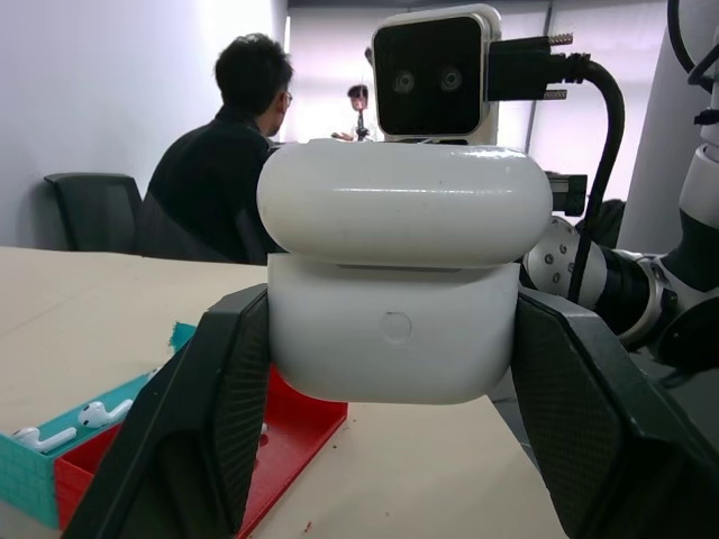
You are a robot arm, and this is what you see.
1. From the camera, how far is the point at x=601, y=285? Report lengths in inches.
9.9 in
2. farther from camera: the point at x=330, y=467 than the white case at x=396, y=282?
yes
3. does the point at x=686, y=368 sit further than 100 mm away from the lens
yes
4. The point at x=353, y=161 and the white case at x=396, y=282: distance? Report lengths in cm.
2.4 cm
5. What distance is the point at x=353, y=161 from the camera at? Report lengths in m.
0.079 m
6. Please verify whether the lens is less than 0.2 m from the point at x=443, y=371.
yes
